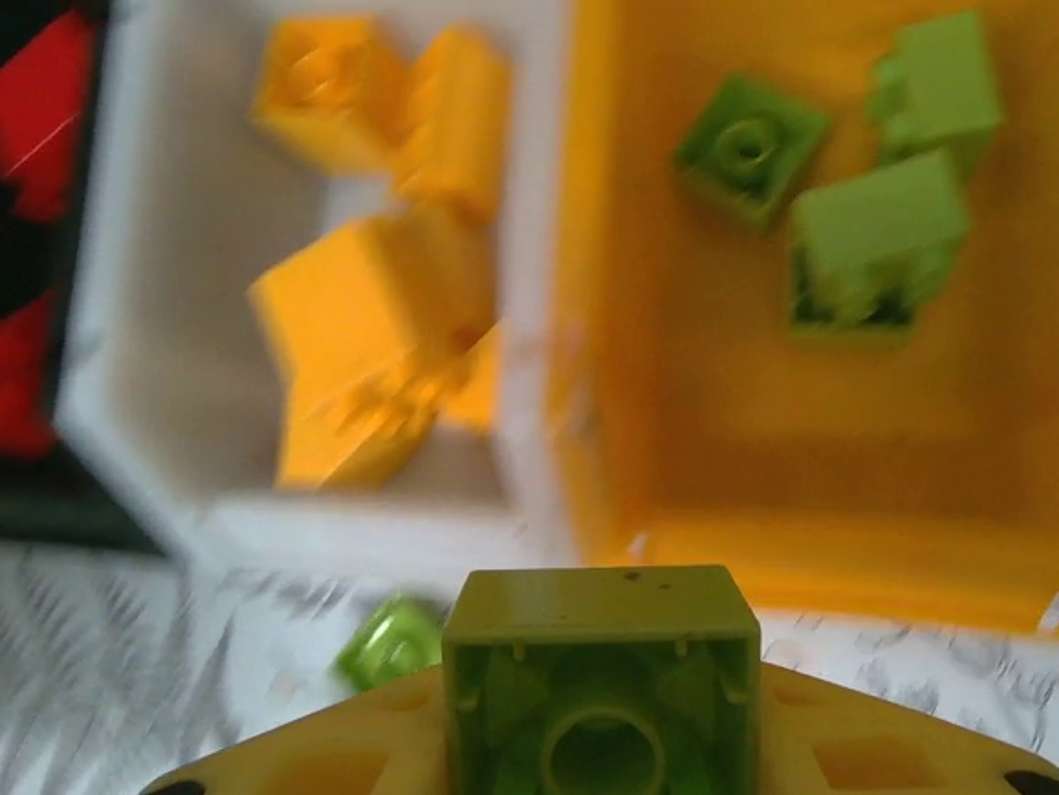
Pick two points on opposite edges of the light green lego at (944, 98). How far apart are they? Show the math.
True size ≈ 3.1 cm
Edge pixels: (870, 113), (997, 88)
Size in pixels = √((997 − 870)² + (113 − 88)²) = 129 px
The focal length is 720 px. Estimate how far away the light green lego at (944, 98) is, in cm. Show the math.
Depth = focal length × true size ÷ size in pixels = 720 × 3.1 ÷ 129 = 17.3 cm
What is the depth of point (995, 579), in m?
0.15
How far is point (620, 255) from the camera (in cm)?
16.0
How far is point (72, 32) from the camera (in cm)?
20.3
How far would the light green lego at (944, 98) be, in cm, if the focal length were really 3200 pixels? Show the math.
Depth = focal length × true size ÷ size in pixels = 3200 × 3.1 ÷ 129 = 76.9 cm
